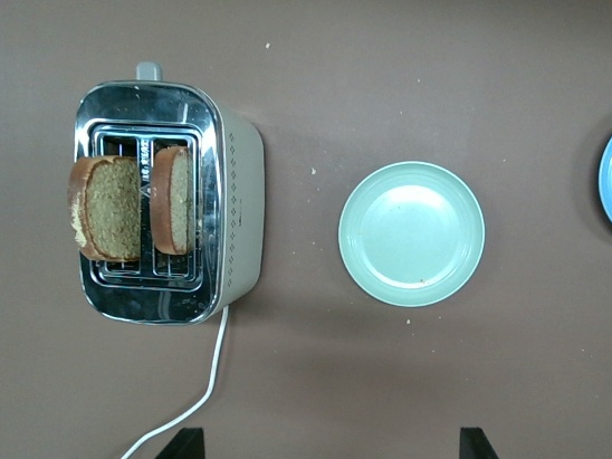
Q: After a pan to centre the toaster that stops halfway, on which side of centre does the toaster remain, left or right? Format: JSON
A: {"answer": "left"}
Q: After a vertical flip (top swapped with bottom), which half of the image would the toaster be in, right or left? Format: JSON
A: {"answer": "left"}
